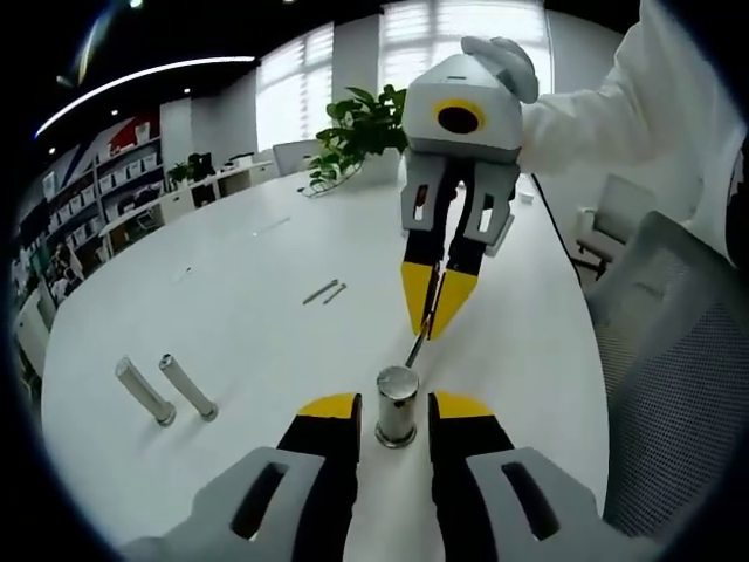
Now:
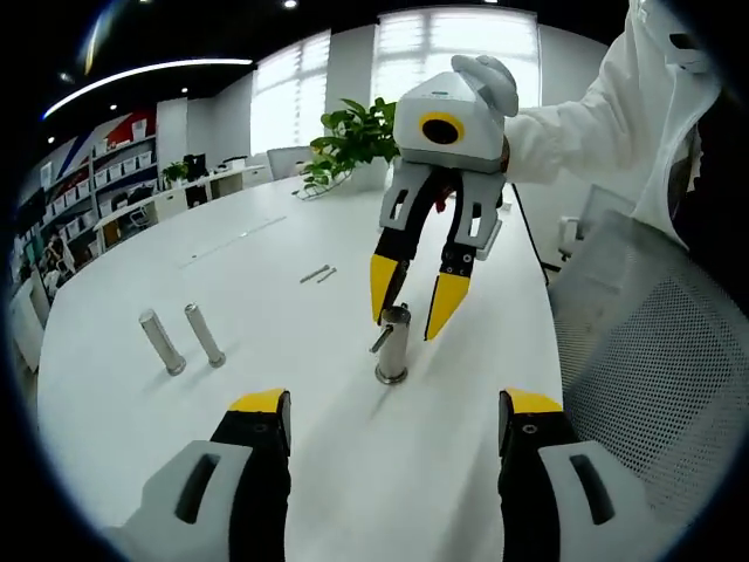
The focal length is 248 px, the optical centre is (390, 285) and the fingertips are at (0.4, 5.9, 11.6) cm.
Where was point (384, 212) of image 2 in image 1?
[406, 212]
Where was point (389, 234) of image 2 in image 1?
[416, 237]
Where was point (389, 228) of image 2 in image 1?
[415, 231]
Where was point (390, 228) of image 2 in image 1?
[416, 230]
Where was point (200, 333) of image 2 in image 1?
[183, 387]
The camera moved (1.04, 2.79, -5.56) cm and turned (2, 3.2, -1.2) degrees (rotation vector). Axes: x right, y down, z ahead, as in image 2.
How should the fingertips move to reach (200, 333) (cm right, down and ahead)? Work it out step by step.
Same point in image 1: (183, 387)
Lens distortion: too large to triangulate
Estimated depth ≈ 16.0 cm
Right of the camera ≈ -15.9 cm
Down from the camera ≈ 4.0 cm
Offset = (right, down, depth) - fingertips = (-15.9, 4.0, 16.0) - (0.4, 5.9, 11.6) = (-16.3, -1.9, 4.4) cm
Is that point where the fingertips would close? no
